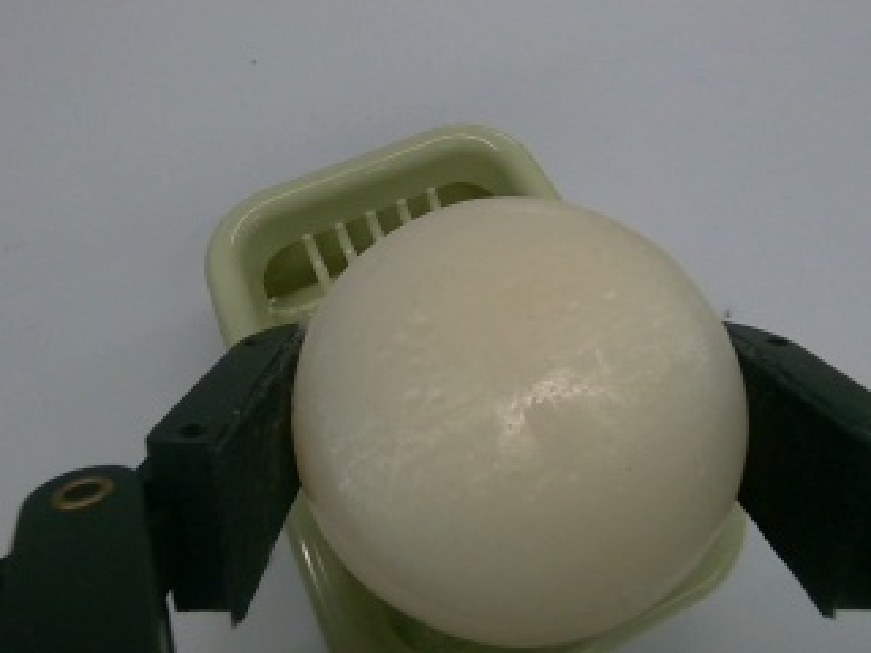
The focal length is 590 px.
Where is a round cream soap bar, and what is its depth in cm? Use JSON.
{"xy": [521, 404], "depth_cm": 7.1}
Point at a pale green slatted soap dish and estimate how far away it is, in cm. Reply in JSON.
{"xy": [300, 229], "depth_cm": 14.9}
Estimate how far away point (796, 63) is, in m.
0.204
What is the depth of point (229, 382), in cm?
7.8
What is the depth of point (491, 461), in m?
0.070
